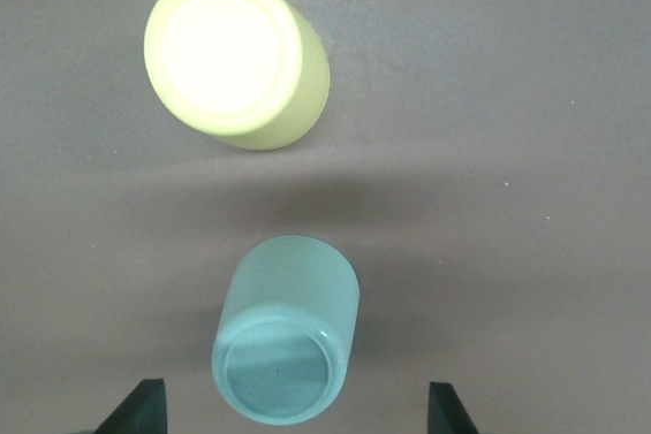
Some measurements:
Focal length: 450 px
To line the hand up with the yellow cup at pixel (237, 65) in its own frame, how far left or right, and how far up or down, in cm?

It's 2.2 centimetres left and 11.8 centimetres up.

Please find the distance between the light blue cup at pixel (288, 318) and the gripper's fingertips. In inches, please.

Something like 1.2 inches.

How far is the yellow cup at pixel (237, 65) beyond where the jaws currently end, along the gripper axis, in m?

Something like 0.006 metres.

